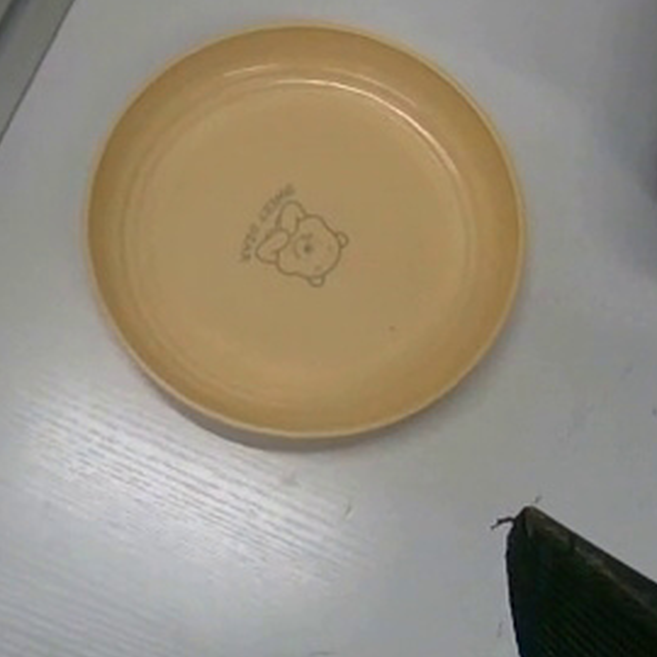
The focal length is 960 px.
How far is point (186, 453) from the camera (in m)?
0.428
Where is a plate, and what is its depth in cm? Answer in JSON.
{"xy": [307, 198], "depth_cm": 45.0}
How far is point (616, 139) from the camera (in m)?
0.464
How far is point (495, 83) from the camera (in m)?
0.468
